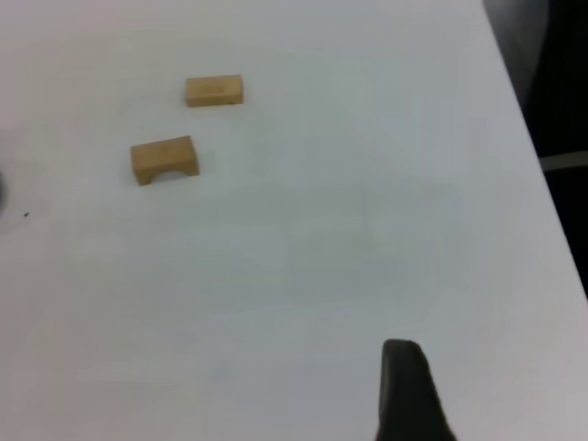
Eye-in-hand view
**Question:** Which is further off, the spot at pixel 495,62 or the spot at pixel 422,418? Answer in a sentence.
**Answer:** The spot at pixel 495,62, it's more distant.

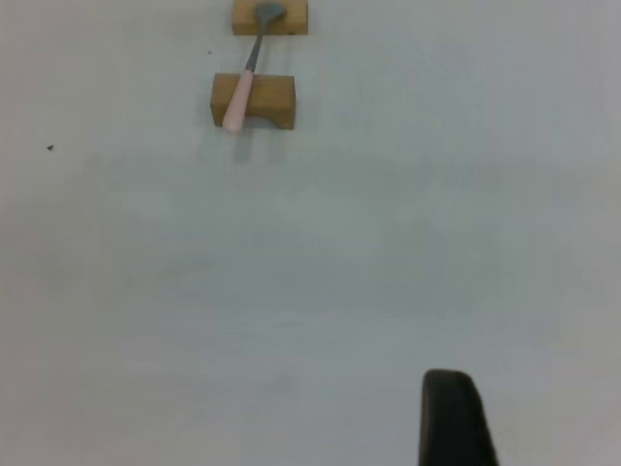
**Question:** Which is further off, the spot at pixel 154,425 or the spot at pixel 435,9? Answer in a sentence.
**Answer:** The spot at pixel 435,9, it's more distant.

